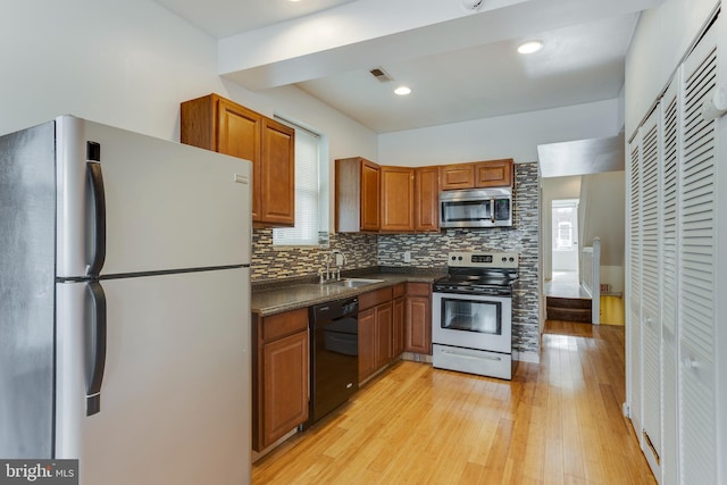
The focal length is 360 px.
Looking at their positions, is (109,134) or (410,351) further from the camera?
(410,351)

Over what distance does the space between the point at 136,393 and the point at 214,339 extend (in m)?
0.38

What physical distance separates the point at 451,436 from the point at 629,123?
258 cm

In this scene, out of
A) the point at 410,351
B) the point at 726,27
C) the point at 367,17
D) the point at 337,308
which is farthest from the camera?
the point at 410,351

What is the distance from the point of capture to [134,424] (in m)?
1.31

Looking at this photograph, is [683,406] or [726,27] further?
[683,406]

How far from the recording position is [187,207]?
1.54 meters

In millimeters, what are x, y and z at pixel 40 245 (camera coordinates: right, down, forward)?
(-1069, 11, 1199)

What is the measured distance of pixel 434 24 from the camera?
1.97 metres

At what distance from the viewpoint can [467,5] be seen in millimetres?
1850

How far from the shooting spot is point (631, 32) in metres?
2.50

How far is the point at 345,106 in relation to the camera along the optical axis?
3.90m

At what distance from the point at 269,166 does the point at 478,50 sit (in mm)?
1803

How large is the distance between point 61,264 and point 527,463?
8.37ft

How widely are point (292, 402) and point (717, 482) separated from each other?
79.6 inches

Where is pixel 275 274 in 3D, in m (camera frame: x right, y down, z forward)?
(-0.76, 0.28, 3.14)

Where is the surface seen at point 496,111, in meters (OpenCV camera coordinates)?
(1.51, -1.47, 4.09)

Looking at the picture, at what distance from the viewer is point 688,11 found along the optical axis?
4.73 ft

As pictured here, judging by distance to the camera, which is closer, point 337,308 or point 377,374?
point 337,308

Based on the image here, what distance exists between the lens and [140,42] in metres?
2.10

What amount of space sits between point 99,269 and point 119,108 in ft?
4.13

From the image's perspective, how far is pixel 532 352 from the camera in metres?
4.04

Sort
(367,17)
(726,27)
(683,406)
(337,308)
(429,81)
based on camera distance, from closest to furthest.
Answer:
(726,27)
(683,406)
(367,17)
(337,308)
(429,81)
